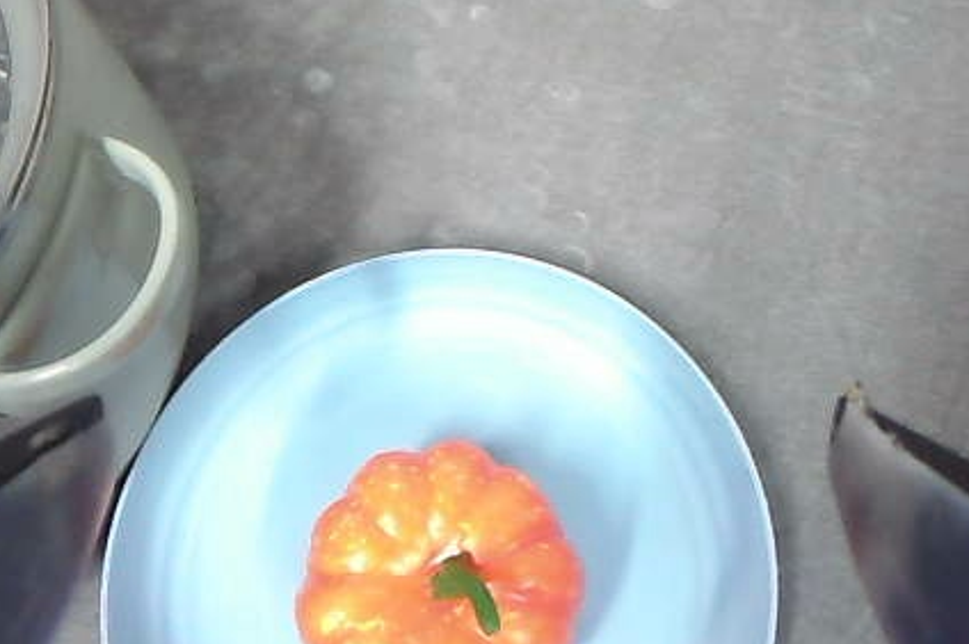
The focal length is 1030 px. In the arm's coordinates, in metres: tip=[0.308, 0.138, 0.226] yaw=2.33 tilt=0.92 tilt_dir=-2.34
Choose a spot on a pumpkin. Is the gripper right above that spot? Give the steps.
Pumpkin: at (437, 574)
Going straight down, the gripper lands at: (497, 631)
Gap right in the image ≈ -0.016 m
Gap up in the image ≈ 0.015 m
Image right, in the arm's axes = (cos(yaw), sin(yaw)) = (cos(2.33), sin(2.33)) = (-0.688, 0.725)
Image up, in the arm's axes = (-sin(yaw), cos(yaw)) = (-0.725, -0.688)
Move = gap right × image right + gap up × image up = -0.016 × (-0.688, 0.725) + 0.015 × (-0.725, -0.688) = (0.000, -0.022) m
New position = tip + move = (0.308, 0.138) + (0.000, -0.022) = (0.308, 0.116) m
Distance to move = √(0.000² + (-0.022)²) = 0.022 m
Lined up (within 0.02 m)? 0.022 ≥ 0.02, so no
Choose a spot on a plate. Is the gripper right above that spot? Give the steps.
Plate: at (641, 412)
Going straight down, the gripper lands at: (497, 631)
Gap right in the image ≈ 0.047 m
Gap up in the image ≈ 0.078 m
Image right, in the arm's axes = (cos(yaw), sin(yaw)) = (cos(2.33), sin(2.33)) = (-0.688, 0.725)
Image up, in the arm's axes = (-sin(yaw), cos(yaw)) = (-0.725, -0.688)
Move = gap right × image right + gap up × image up = 0.047 × (-0.688, 0.725) + 0.078 × (-0.725, -0.688) = (-0.089, -0.020) m
New position = tip + move = (0.308, 0.138) + (-0.089, -0.020) = (0.219, 0.118) m
Distance to move = √((-0.089)² + (-0.020)²) = 0.091 m
Lined up (within 0.02 m)? 0.091 ≥ 0.02, so no
